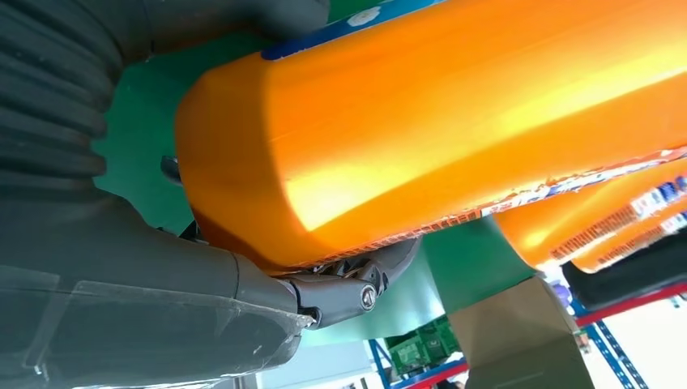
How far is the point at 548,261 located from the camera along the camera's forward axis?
27.1 cm

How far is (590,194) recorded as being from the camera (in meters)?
0.237

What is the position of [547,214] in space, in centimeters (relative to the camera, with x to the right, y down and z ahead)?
(14.9, 1.1, 25.4)

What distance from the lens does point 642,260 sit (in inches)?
22.40

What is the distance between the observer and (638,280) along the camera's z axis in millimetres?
571

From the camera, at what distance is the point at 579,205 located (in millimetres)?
241

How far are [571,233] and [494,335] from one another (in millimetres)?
507

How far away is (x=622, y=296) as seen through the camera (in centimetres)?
58.7

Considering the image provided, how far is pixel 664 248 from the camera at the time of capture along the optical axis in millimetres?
559

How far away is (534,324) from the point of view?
0.649m

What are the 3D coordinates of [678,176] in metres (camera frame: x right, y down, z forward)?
(0.217, -0.015, 0.224)

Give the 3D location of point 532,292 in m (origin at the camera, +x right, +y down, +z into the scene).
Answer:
(0.368, 0.181, 0.672)

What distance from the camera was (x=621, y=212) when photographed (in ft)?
0.791
